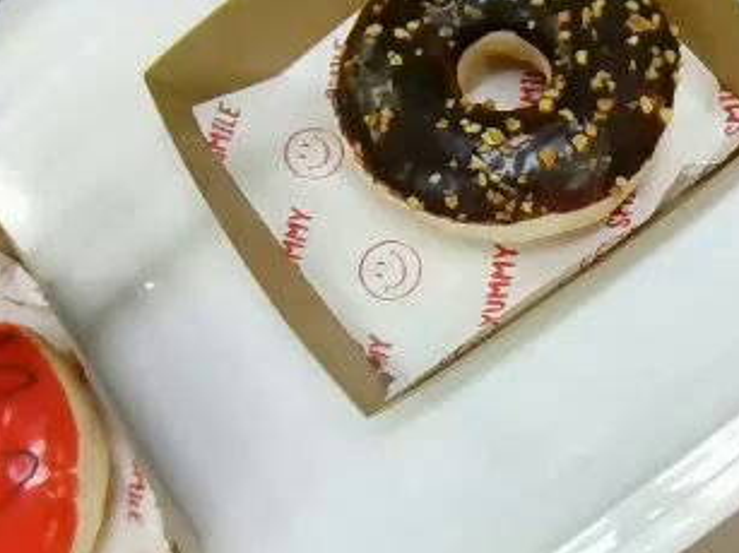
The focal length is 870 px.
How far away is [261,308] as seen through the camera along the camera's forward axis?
268mm

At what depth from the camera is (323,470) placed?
0.25 meters

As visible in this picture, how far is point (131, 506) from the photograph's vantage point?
0.816 feet

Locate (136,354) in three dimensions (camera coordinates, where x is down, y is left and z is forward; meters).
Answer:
(0.024, 0.076, 0.277)

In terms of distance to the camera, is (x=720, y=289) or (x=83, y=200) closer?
(x=720, y=289)

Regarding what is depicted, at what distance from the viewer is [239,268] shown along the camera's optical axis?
0.27 meters

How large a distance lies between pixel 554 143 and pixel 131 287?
147mm

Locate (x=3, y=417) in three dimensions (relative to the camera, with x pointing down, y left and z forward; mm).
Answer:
(40, 110, 244)

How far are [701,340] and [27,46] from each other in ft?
0.88

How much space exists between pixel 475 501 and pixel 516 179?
0.09 m

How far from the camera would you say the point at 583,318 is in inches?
9.43

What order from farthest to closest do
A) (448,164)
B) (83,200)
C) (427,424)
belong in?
(83,200) > (427,424) > (448,164)

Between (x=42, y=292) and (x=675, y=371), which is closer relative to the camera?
(x=675, y=371)

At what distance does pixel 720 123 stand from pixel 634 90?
4.1 centimetres

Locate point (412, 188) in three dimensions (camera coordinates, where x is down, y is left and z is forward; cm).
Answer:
(-2.3, -1.1, 22.6)

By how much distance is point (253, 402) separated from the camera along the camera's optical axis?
0.26 metres

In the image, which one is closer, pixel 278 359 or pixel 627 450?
pixel 627 450

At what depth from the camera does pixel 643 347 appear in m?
0.23

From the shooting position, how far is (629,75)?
0.22 metres

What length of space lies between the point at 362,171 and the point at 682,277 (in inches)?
3.70

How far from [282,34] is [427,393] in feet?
0.40

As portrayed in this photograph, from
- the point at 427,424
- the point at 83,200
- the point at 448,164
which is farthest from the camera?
the point at 83,200

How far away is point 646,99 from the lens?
0.713ft
